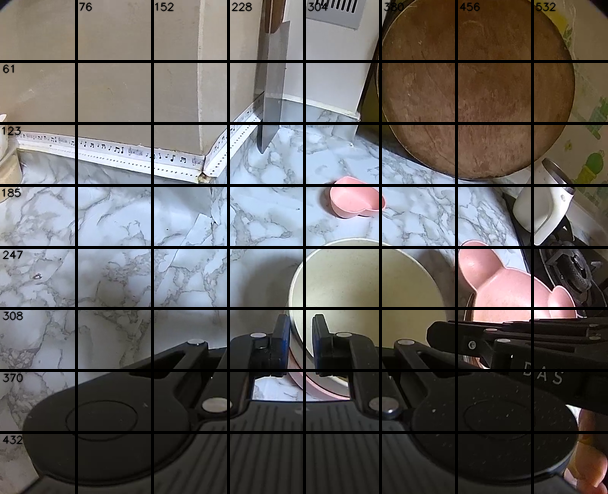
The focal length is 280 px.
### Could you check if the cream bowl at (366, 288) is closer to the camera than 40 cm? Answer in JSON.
{"answer": true}

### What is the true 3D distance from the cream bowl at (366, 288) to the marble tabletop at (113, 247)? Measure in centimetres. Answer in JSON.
{"answer_cm": 26.8}

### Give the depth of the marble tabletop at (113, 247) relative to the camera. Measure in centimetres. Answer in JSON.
{"answer_cm": 27.0}

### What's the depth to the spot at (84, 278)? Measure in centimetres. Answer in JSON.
{"answer_cm": 24.0}

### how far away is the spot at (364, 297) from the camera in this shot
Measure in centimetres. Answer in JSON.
{"answer_cm": 21.9}

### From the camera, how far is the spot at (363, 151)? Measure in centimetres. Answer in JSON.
{"answer_cm": 46.4}

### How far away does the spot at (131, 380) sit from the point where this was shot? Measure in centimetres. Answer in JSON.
{"answer_cm": 6.2}

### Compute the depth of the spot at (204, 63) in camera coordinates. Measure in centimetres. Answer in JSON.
{"answer_cm": 19.4}

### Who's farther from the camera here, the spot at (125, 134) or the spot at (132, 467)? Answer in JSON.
{"answer": "spot at (125, 134)"}

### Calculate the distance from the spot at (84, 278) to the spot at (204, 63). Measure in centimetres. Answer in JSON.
{"answer_cm": 24.5}

